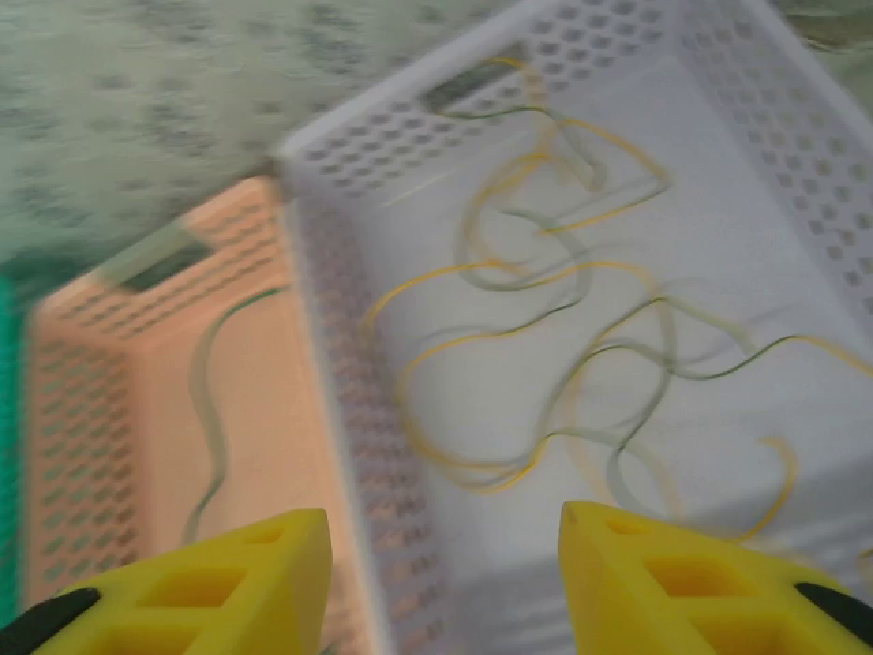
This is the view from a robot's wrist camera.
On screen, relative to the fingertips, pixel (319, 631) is lower.
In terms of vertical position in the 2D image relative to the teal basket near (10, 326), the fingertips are further down.
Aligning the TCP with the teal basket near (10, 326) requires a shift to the left.
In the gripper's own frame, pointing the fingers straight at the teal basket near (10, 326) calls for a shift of 28 cm left and 8 cm down.
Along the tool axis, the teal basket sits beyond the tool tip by 25 cm.
